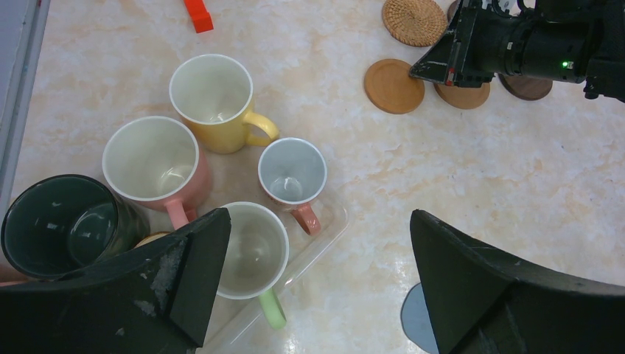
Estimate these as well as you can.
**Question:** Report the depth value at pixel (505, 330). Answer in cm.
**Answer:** roughly 7.2 centimeters

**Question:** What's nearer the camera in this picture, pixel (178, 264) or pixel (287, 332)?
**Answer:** pixel (178, 264)

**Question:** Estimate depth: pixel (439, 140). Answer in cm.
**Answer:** roughly 44.8 centimeters

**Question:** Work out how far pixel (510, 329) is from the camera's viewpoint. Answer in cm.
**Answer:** roughly 7.0 centimeters

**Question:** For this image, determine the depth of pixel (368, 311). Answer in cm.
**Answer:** roughly 36.6 centimeters

